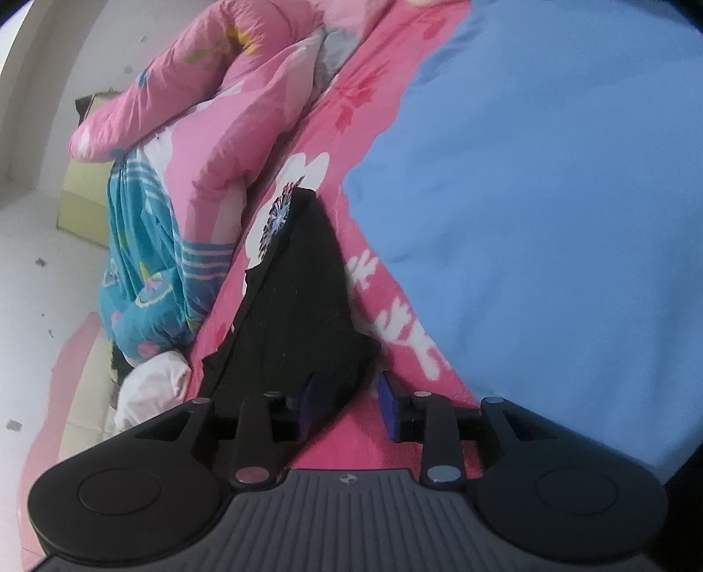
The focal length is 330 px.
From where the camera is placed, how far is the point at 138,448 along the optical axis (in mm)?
58

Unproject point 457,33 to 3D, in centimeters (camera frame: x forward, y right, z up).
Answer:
(17.4, 8.1, 20.1)

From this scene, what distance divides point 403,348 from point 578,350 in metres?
0.089

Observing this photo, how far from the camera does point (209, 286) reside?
60.0cm

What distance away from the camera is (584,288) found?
0.078 metres

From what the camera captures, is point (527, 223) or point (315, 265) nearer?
point (527, 223)

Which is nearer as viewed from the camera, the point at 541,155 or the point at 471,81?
the point at 541,155

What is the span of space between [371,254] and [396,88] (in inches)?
8.32

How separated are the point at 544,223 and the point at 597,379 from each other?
0.176ft

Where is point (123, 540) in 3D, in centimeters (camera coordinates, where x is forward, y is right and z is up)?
(3.2, -3.6, -3.8)

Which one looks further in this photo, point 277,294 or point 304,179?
point 304,179

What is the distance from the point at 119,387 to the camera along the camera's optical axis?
3.574ft

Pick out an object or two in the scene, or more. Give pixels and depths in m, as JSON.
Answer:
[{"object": "large pale blue cloth", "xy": [549, 198], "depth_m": 0.093}, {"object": "black garment", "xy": [299, 299], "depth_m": 0.236}]

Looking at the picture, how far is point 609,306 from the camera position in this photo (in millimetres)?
70

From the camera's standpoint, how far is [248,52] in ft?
1.701

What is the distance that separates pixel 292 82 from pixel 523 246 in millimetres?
570

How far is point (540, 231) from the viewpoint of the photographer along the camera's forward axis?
0.095m

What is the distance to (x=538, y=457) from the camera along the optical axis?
5.7 cm
